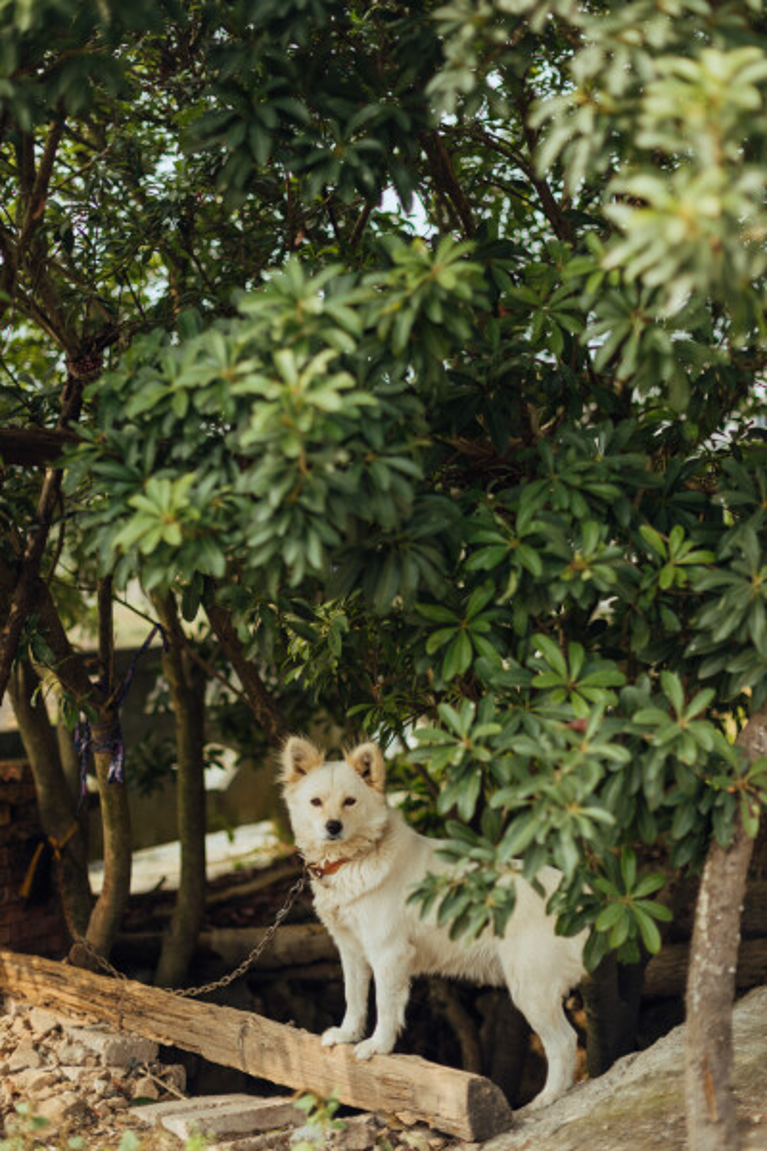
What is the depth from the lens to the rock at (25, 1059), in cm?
515.2
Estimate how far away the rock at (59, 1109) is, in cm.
466.8
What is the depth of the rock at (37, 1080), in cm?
494.5
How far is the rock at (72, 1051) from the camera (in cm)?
512.1
